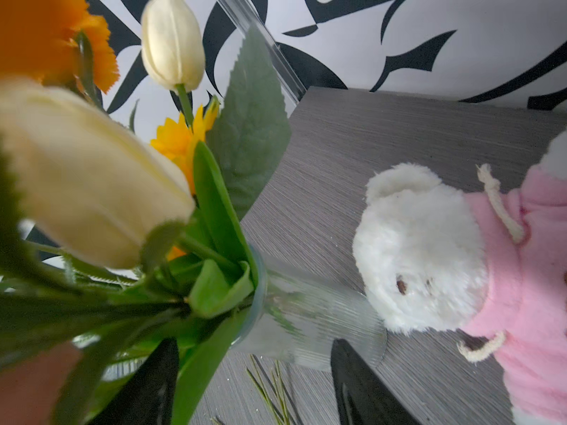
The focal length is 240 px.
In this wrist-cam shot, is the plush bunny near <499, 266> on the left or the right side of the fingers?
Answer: Right, no doubt.
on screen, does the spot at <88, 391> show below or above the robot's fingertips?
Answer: The spot at <88, 391> appears below the robot's fingertips in the image.
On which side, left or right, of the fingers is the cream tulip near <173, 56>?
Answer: The answer is left.
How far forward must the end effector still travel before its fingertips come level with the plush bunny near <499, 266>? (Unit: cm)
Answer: 6.2 cm more.
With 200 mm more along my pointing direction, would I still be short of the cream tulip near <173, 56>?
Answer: no
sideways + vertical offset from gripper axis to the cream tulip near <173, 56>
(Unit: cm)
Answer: Move 4.8 cm to the left and 10.1 cm up.
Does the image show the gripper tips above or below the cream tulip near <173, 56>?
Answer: The gripper tips appear below the cream tulip near <173, 56> in the image.
